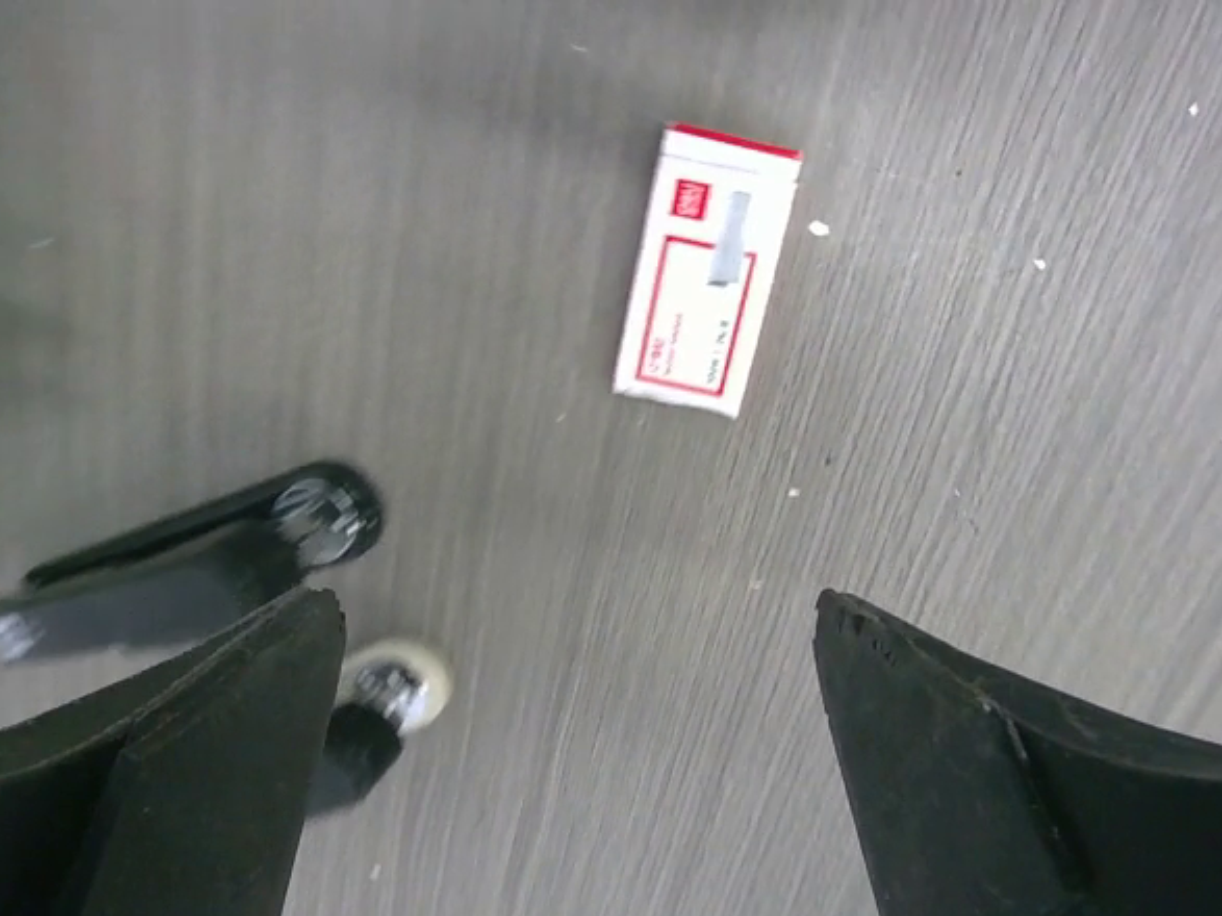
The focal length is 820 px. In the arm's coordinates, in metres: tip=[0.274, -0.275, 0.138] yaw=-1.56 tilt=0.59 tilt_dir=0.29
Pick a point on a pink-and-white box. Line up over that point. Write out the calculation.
Pink-and-white box: at (723, 192)
Where the gripper would land: (644, 446)
Gap right in the image ≈ 0.021 m
Gap up in the image ≈ 0.076 m
Image right, in the arm's axes = (cos(yaw), sin(yaw)) = (cos(-1.56), sin(-1.56)) = (0.011, -1.000)
Image up, in the arm's axes = (-sin(yaw), cos(yaw)) = (1.000, 0.011)
Move = gap right · image right + gap up · image up = 0.021 · (0.011, -1.000) + 0.076 · (1.000, 0.011) = (0.076, -0.020) m
Target = tip + move = (0.274, -0.275) + (0.076, -0.020) = (0.350, -0.295) m
Distance to move = √(0.076² + (-0.020)²) = 0.079 m
Lined up already (within 0.02 m)? 0.079 ≥ 0.02, so no
